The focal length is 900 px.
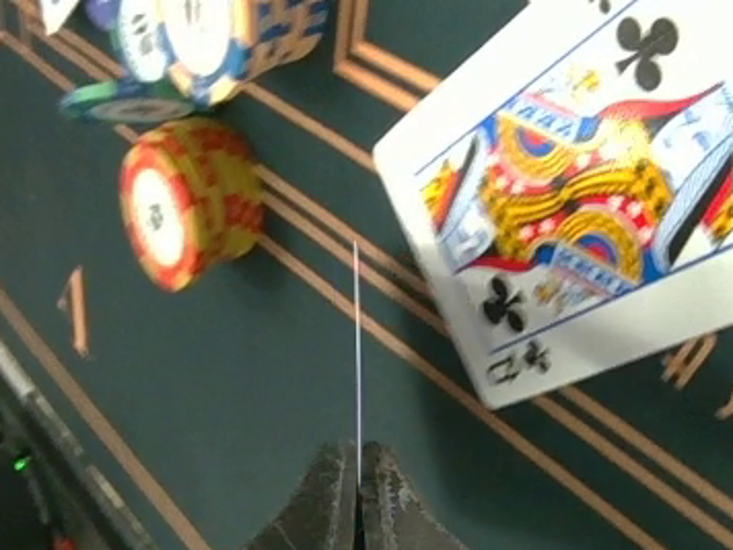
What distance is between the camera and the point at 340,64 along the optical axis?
203 millimetres

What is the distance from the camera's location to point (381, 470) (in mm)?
125

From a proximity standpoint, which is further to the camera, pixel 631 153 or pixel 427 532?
pixel 631 153

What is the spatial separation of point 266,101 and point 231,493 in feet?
0.48

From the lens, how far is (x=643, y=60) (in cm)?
14.4

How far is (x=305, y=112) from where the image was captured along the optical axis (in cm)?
21.8

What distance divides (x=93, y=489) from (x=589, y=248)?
1.120 feet

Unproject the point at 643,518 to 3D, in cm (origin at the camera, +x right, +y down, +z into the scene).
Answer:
(5.3, 4.6, 16.6)

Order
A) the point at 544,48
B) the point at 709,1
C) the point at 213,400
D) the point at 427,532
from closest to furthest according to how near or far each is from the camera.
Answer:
the point at 427,532 < the point at 709,1 < the point at 544,48 < the point at 213,400

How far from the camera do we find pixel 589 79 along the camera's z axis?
15.3 cm

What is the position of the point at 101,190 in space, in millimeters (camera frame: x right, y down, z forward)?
(-96, -30, 329)

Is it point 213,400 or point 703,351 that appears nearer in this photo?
point 703,351

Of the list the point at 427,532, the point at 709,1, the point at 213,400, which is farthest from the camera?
the point at 213,400

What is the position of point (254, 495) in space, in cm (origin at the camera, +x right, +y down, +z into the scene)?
(-3.8, 7.4, 29.5)

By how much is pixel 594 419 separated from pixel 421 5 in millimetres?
87

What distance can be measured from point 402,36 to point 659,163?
0.06 metres

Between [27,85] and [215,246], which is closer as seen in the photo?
[215,246]

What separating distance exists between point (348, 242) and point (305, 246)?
1.9 centimetres

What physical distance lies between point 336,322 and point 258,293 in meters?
0.04

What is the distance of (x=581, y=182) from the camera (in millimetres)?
159

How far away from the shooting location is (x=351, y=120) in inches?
8.11

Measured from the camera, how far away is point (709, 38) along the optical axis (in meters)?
0.14

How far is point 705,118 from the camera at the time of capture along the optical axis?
138 mm
